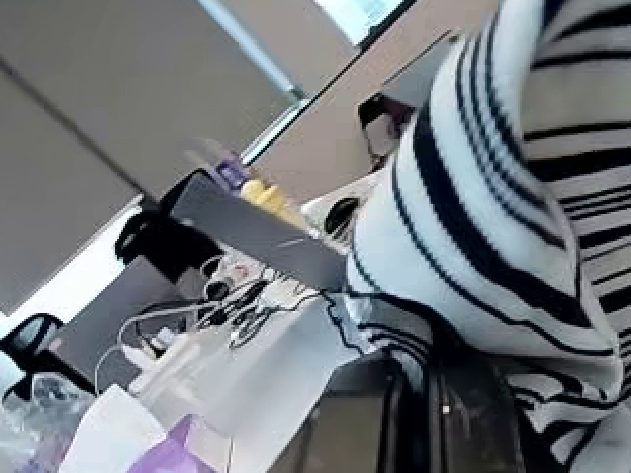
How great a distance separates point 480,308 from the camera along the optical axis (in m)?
0.08

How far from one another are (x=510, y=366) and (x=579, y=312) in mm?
13

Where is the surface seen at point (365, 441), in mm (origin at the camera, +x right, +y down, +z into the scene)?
(5, 23, 65)

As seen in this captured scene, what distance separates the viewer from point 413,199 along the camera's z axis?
86mm

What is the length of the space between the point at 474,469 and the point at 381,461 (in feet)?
0.03

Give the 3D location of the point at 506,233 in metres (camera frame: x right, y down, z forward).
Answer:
(0.024, -0.001, 0.076)

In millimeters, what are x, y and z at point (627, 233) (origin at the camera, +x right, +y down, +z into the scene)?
(49, -1, 91)

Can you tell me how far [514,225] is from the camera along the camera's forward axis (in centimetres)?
7.5

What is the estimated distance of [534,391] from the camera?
82 mm

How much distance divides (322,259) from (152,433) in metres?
0.26

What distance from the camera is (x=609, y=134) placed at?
0.08 meters

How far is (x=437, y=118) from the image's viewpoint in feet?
0.27

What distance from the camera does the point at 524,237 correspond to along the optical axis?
0.244 feet

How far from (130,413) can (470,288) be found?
25.94 inches

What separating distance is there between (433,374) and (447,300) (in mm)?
12

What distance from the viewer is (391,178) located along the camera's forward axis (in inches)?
3.62

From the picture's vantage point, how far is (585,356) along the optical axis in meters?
0.08
